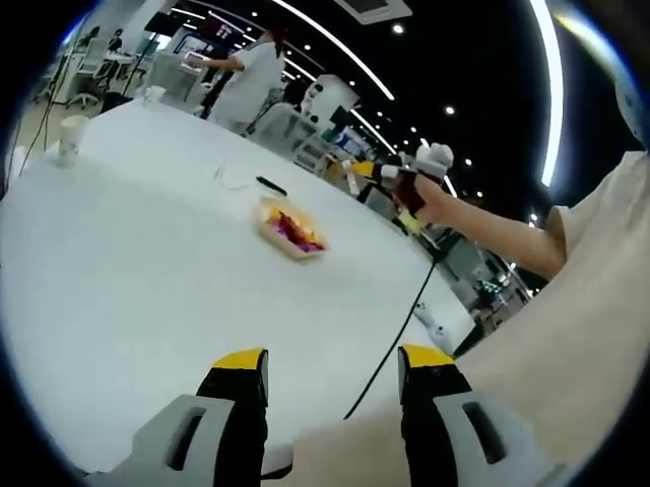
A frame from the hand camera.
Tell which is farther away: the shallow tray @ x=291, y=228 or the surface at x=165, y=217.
shallow tray @ x=291, y=228
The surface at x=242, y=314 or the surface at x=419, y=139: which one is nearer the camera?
surface at x=242, y=314
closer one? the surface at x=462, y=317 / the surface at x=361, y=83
surface at x=462, y=317
